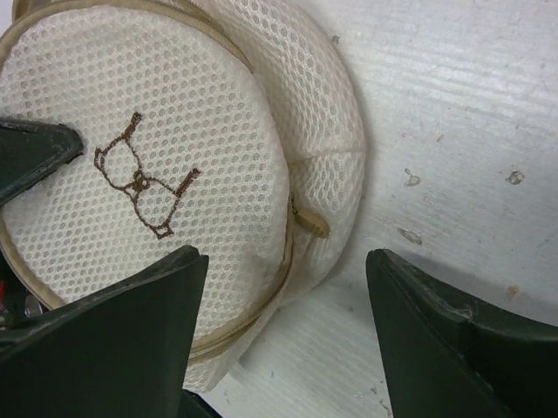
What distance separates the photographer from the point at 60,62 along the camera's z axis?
6.73 inches

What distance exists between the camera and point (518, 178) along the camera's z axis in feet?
0.436

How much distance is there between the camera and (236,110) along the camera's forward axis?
0.157 meters

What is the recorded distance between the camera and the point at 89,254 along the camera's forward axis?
19.4cm

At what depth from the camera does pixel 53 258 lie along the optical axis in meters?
0.198

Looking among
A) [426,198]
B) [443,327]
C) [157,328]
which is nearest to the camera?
[443,327]

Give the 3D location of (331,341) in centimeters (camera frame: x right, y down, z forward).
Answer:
(2.6, 6.5, 18.4)

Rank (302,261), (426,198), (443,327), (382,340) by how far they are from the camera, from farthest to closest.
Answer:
(302,261), (426,198), (382,340), (443,327)

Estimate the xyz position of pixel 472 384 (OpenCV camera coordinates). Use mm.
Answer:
(34, 31, 64)

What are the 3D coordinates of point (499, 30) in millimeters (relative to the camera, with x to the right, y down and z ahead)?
(79, -64, 132)

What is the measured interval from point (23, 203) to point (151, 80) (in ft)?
0.311

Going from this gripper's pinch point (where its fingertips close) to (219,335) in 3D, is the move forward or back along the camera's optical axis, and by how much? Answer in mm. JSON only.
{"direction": "forward", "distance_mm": 28}

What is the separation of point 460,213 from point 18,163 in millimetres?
197

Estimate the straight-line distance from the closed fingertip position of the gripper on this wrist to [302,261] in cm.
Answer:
2.9

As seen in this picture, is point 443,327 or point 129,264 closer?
point 443,327

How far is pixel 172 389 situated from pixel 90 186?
11.6 centimetres

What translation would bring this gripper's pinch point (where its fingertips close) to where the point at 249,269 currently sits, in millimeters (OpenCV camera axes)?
(-15, 9, 21)

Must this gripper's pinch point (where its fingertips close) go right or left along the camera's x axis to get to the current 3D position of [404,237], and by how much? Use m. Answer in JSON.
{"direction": "right", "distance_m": 0.051}

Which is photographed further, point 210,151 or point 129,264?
point 129,264

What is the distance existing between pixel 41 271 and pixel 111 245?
46 mm

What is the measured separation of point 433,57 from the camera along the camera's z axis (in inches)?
5.71

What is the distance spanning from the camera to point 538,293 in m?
0.133

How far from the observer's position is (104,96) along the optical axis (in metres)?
0.174

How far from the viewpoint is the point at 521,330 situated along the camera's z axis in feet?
0.219

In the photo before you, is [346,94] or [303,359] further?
[303,359]

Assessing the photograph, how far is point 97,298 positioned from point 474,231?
0.130 m

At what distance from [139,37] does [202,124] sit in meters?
0.045
